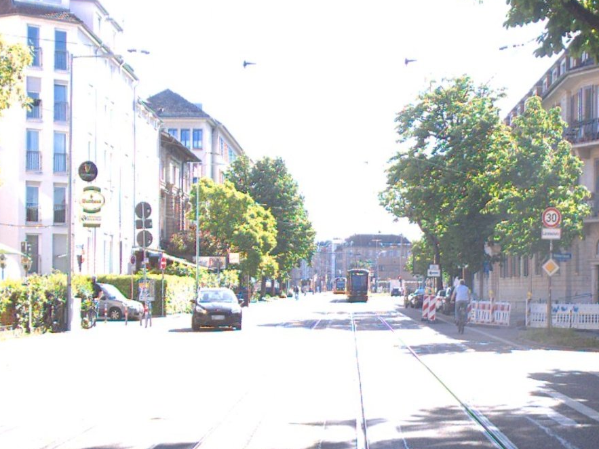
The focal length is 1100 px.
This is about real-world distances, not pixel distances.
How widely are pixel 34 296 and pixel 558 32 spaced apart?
20970 millimetres

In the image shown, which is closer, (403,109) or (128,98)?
(403,109)

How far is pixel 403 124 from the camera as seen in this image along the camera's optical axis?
60.6 metres

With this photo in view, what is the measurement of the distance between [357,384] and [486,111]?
37345mm

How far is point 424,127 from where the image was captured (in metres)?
58.2

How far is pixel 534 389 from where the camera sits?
16.8 meters

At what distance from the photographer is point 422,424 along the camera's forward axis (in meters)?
12.3

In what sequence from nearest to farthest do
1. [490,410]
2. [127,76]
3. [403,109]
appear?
[490,410], [403,109], [127,76]

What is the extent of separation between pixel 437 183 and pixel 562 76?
35.6 ft

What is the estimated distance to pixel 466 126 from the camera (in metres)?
53.4

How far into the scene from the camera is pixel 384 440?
11114mm

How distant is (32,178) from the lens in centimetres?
6078

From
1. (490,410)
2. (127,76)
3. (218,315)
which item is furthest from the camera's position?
(127,76)

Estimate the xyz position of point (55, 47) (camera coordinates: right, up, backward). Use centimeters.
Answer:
(-1332, 919, -6186)

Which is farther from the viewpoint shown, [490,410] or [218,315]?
[218,315]

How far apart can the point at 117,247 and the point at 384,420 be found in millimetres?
60704

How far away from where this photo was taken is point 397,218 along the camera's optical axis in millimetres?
79122

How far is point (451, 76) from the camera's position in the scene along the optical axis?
5963 centimetres

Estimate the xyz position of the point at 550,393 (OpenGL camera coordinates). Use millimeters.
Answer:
(3778, -2421, -16188)

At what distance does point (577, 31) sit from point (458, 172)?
3558 centimetres

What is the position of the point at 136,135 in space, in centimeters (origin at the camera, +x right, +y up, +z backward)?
(-1143, 592, -7854)

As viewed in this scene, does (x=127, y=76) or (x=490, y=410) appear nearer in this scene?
(x=490, y=410)

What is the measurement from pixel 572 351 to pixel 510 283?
1801 inches
